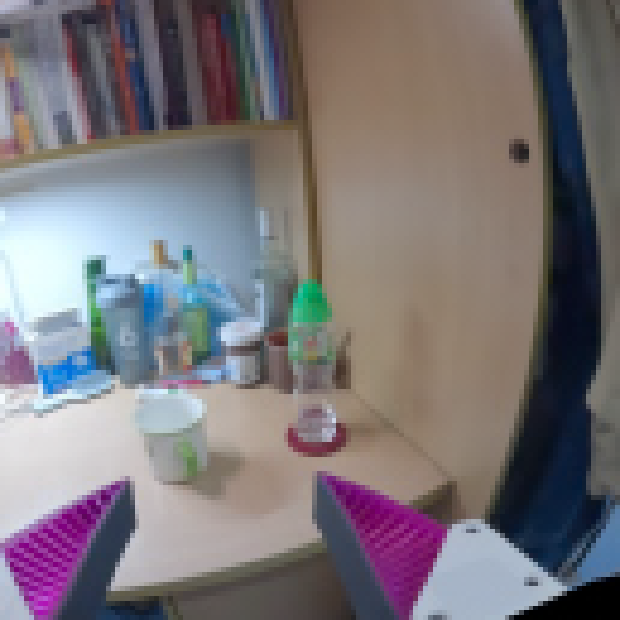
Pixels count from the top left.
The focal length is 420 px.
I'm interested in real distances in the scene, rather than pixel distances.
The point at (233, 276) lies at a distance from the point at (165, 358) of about 39 centimetres.
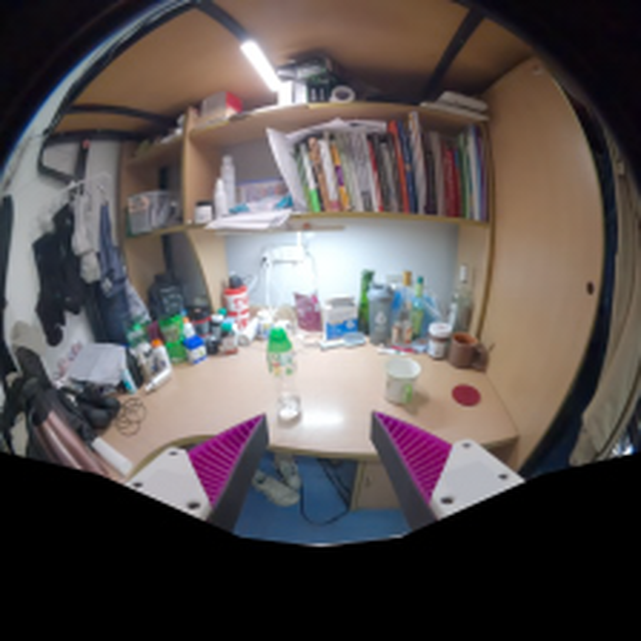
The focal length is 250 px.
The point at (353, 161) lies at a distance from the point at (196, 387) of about 83 centimetres.
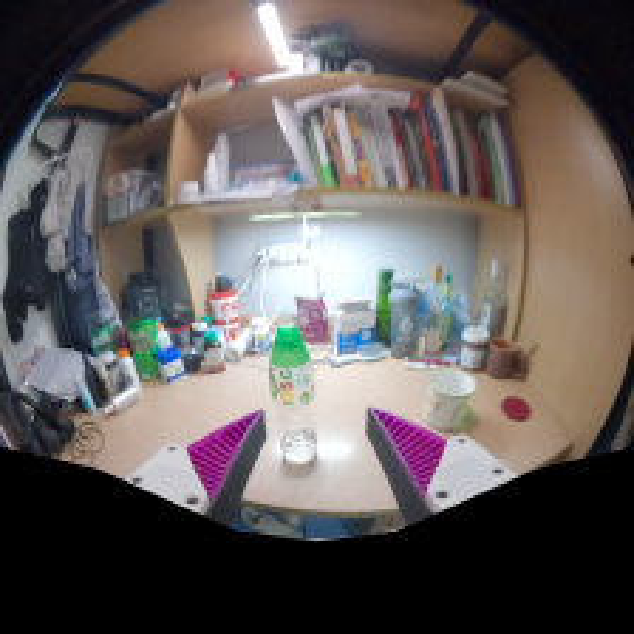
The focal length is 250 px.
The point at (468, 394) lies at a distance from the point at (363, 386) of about 27 centimetres.
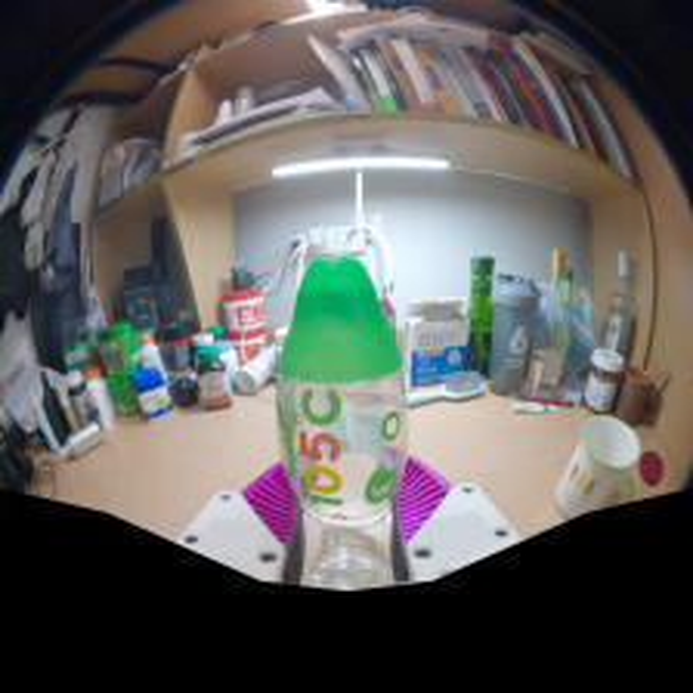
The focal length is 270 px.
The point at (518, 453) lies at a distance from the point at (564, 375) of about 29 centimetres.
